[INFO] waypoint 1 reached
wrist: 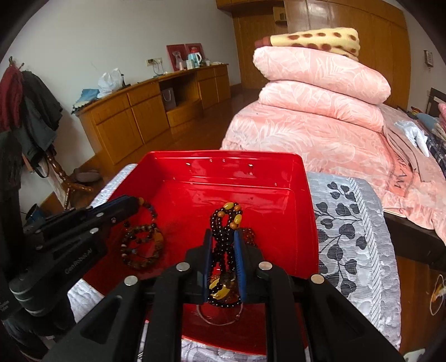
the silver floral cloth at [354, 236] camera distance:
176 mm
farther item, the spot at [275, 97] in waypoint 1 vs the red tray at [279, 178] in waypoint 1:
The spot at [275, 97] in waypoint 1
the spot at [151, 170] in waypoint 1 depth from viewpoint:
277 mm
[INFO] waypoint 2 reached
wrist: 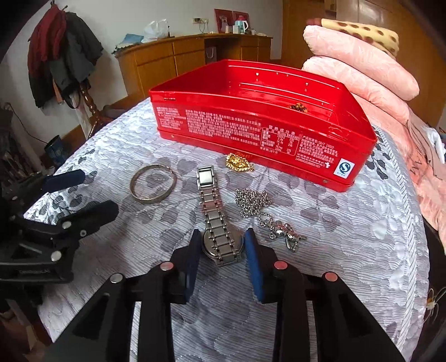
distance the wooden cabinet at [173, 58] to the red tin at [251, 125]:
1619 mm
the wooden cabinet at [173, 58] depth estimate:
1181 mm
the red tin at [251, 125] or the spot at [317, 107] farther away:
The spot at [317, 107]
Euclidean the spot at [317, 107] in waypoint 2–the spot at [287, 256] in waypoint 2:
296 mm
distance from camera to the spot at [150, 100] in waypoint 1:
1395 mm
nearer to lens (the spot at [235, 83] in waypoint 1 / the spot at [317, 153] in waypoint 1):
The spot at [317, 153] in waypoint 1
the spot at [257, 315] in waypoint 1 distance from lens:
135 mm
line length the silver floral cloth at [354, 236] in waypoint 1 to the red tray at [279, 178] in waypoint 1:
144 mm
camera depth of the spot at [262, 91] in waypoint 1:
731 mm
